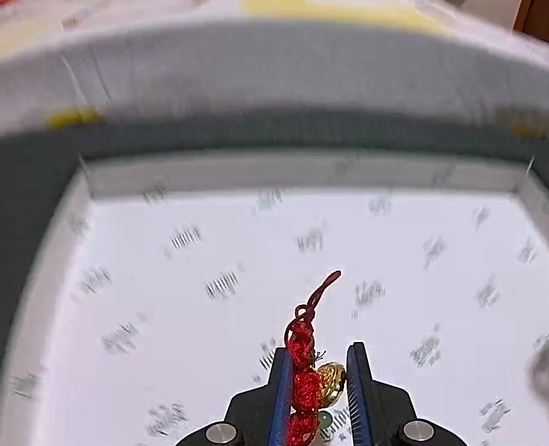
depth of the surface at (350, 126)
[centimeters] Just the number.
36.8

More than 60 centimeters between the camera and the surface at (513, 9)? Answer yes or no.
Yes

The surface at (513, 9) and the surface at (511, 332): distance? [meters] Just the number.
2.150

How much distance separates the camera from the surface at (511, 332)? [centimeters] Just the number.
17.3

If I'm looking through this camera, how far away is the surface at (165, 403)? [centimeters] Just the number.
14.7

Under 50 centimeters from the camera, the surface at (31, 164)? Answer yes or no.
Yes

